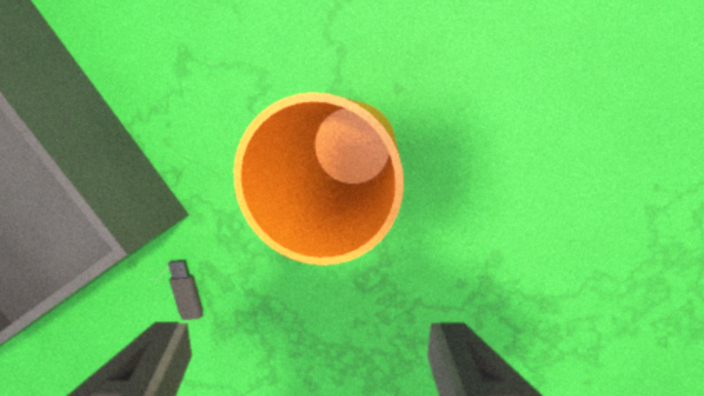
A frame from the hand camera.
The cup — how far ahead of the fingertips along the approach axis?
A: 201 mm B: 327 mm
A
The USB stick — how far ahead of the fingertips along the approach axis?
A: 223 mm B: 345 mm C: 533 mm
A
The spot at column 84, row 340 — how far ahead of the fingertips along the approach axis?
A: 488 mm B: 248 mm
B
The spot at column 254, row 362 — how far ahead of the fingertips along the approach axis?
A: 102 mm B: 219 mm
B
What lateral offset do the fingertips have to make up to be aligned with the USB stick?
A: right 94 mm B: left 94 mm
B
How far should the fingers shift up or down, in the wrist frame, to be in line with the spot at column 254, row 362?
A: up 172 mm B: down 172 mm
B
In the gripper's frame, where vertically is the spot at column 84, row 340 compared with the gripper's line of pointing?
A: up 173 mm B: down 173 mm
B
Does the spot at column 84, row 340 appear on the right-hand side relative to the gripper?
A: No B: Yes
A
